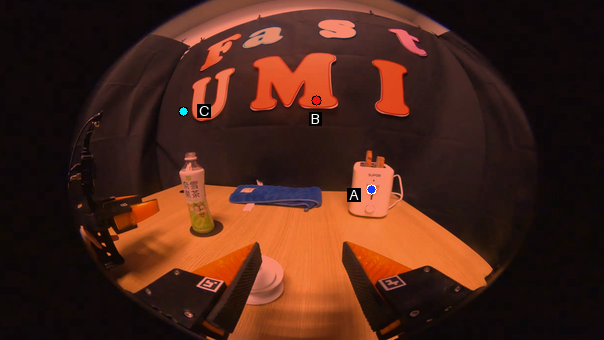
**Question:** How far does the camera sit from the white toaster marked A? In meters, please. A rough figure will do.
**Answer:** ~0.42 m.

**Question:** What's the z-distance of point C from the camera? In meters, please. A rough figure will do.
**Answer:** ~0.67 m.

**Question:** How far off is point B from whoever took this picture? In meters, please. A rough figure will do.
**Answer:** ~0.60 m.

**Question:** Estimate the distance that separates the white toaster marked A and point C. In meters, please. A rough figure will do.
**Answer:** ~1.03 m.

